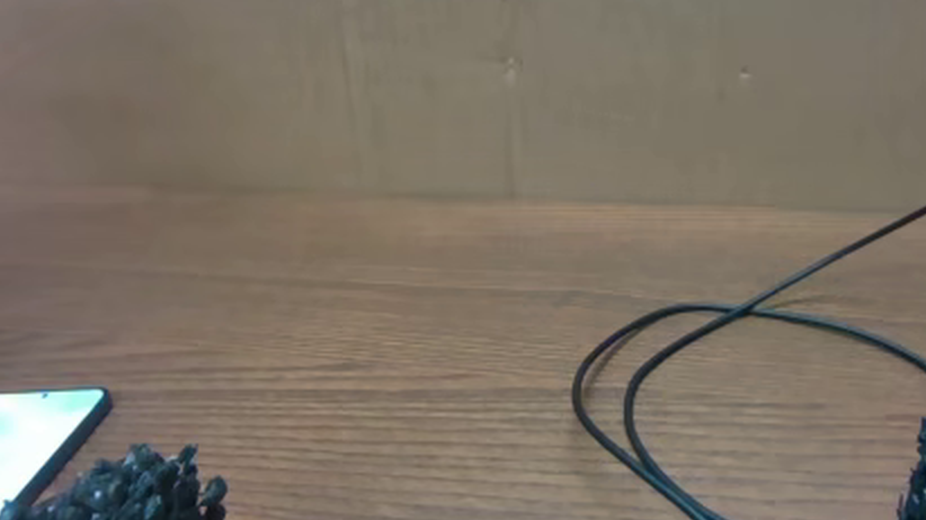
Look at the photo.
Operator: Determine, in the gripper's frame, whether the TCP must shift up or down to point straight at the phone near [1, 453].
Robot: down
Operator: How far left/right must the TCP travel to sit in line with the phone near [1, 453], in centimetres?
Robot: 28.5 cm left
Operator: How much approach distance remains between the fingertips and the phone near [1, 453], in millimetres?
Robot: 216 mm
